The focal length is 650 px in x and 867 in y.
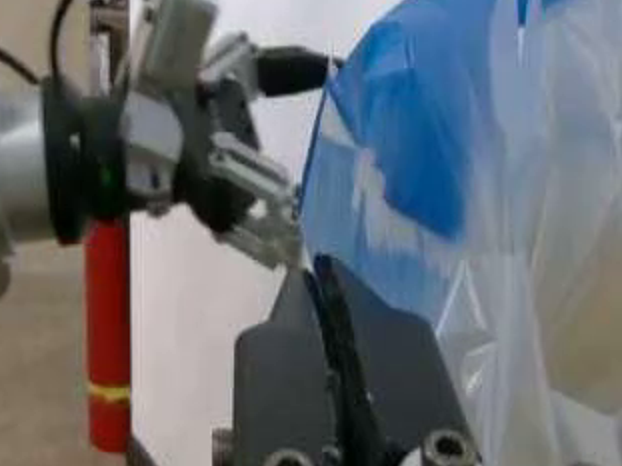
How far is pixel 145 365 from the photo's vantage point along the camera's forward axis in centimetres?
100.7

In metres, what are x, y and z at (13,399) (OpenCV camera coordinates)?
(-0.606, 0.251, 1.255)

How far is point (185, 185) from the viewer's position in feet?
1.109

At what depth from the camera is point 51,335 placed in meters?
1.582

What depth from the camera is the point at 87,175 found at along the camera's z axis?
0.323 metres

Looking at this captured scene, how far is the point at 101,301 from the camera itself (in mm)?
1088

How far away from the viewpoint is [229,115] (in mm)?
370

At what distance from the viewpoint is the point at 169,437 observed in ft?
3.067

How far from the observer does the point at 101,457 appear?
110.5cm

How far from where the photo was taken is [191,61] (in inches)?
12.62
